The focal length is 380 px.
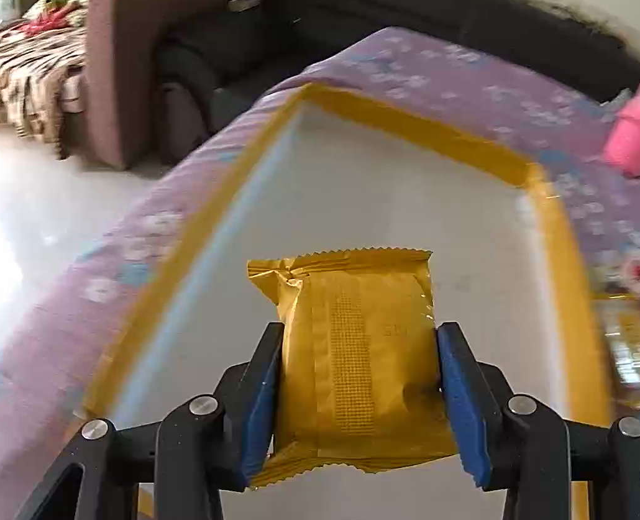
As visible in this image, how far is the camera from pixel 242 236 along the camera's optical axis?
228 mm

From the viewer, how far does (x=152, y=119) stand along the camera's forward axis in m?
1.291

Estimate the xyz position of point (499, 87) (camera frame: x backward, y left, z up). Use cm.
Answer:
(-52.3, -28.5, 27.8)

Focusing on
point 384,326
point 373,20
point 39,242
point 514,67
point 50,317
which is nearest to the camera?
point 384,326

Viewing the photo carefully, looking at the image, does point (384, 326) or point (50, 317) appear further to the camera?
point (50, 317)

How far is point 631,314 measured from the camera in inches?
8.65

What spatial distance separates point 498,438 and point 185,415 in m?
0.068

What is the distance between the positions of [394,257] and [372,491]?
0.107 meters

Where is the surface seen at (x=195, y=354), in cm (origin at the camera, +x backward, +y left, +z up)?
(-17.6, 6.1, -4.6)

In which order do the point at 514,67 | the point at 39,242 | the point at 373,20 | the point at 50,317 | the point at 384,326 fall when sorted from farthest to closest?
the point at 373,20 > the point at 39,242 > the point at 514,67 > the point at 50,317 > the point at 384,326

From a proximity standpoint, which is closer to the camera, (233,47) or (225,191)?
(225,191)

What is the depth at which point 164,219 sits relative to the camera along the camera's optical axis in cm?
22.7

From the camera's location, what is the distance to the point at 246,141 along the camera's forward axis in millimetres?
293

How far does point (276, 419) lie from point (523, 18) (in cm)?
160.0

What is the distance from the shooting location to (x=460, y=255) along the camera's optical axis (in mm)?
252

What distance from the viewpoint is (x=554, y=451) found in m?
0.058

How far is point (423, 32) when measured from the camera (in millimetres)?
1241

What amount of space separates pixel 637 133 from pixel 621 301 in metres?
0.334

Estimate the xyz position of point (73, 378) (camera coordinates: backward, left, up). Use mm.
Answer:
(-153, 122, -59)

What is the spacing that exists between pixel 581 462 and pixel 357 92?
382mm

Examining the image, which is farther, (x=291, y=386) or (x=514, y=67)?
(x=514, y=67)

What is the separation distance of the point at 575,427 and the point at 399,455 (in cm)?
4.7

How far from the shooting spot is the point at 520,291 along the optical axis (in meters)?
0.240
